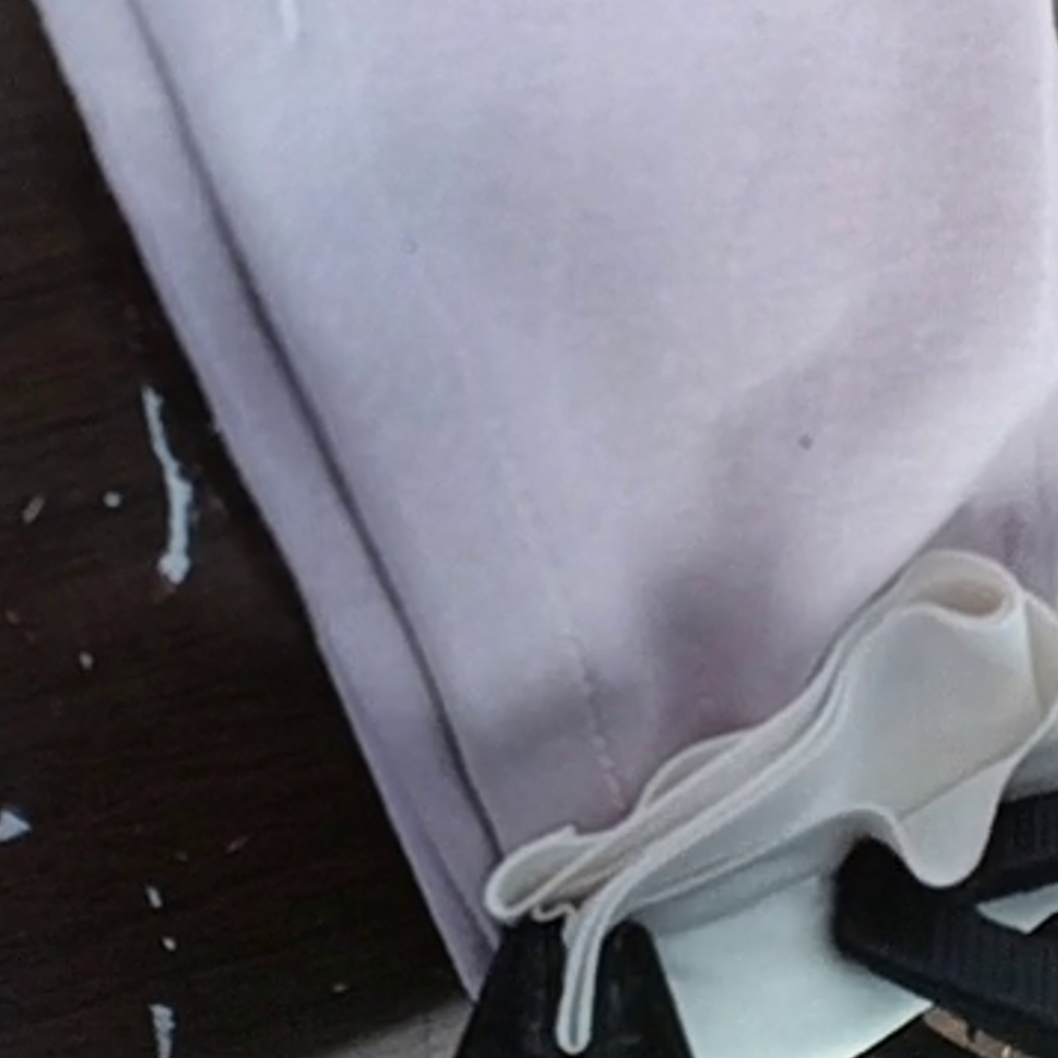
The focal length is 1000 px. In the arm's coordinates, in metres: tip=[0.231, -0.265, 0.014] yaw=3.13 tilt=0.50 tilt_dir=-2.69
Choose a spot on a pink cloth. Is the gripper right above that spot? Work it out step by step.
Pink cloth: pixel (570, 87)
Spot straight below the gripper: (546, 924)
Gap right in the image ~ 0.001 m
Gap up in the image ~ 0.083 m
Image right, in the arm's axes = (cos(yaw), sin(yaw)) = (cos(3.13), sin(3.13)) = (-1.000, 0.012)
Image up, in the arm's axes = (-sin(yaw), cos(yaw)) = (-0.012, -1.000)
Move = gap right * image right + gap up * image up = 0.001 * (-1.000, 0.012) + 0.083 * (-0.012, -1.000) = (-0.002, -0.083) m
New position = tip + move = (0.231, -0.265) + (-0.002, -0.083) = (0.229, -0.348) m
Length of the move = sqrt((-0.002)**2 + (-0.083)**2) = 0.083 m
Lined up (within 0.02 m)? 0.083 >= 0.02, so no
